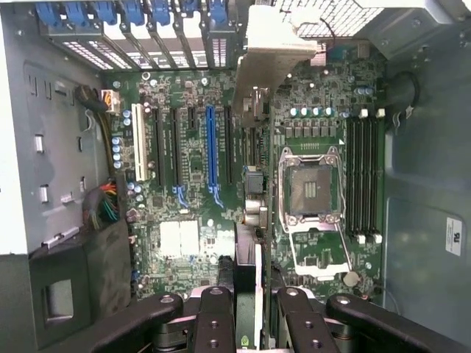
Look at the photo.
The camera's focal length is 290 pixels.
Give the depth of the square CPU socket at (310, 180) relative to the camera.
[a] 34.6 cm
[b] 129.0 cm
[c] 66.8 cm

a

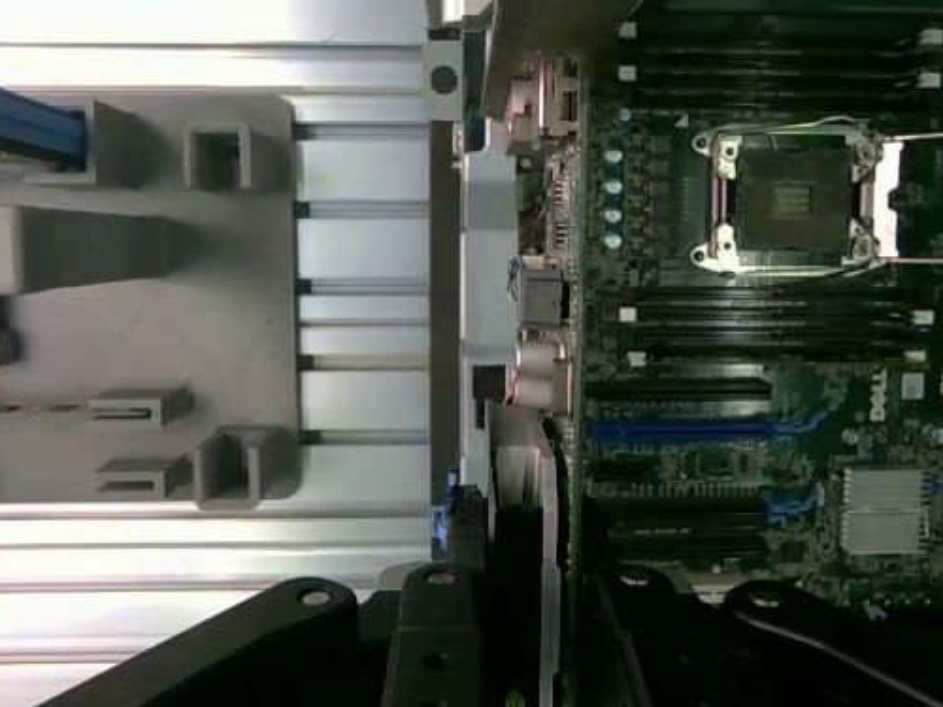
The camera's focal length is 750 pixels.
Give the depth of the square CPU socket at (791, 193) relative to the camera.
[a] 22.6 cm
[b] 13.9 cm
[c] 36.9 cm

c

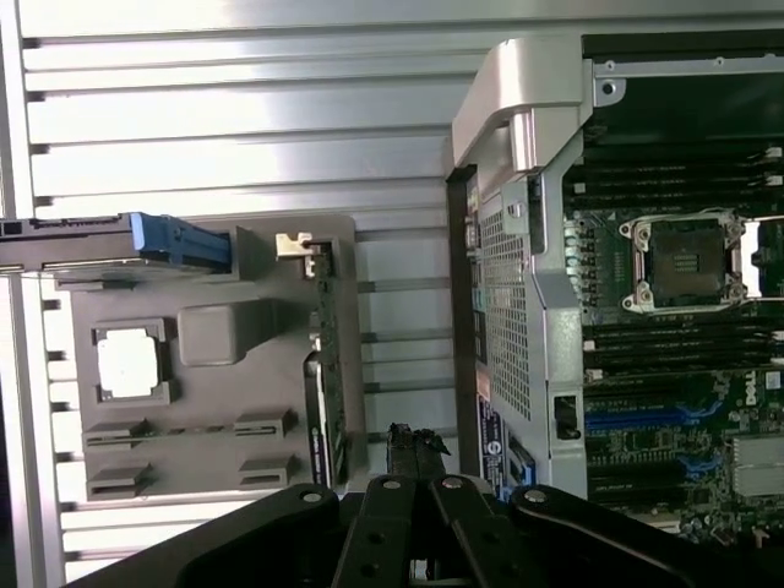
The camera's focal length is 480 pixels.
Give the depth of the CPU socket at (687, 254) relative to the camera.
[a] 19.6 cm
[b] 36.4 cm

b

